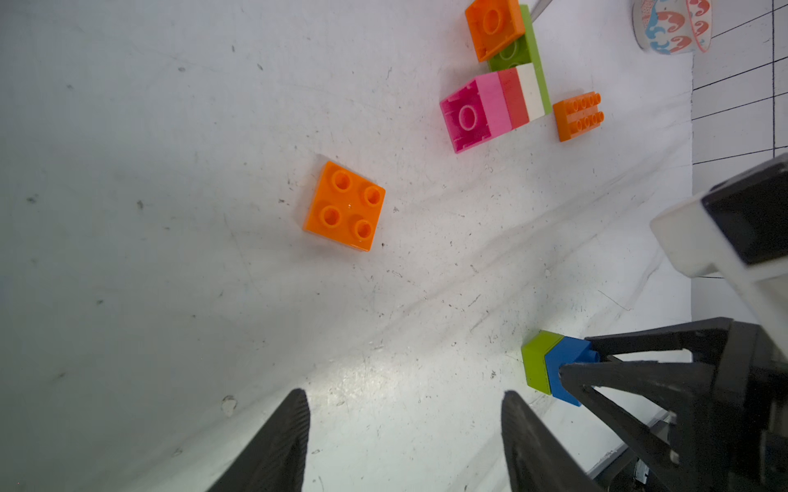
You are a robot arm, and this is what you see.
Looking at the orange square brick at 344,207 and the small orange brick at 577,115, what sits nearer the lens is the orange square brick.
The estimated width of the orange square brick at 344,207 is 3.2 cm.
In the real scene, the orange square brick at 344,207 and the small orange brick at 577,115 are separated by 23.6 cm, point to point.
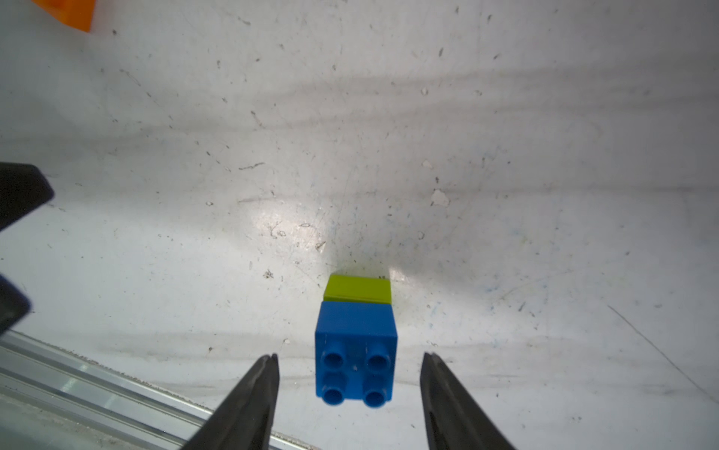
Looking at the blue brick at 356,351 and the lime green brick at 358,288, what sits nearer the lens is the blue brick.
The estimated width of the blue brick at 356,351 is 3.1 cm.
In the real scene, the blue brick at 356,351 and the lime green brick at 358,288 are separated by 3.1 cm, point to point.
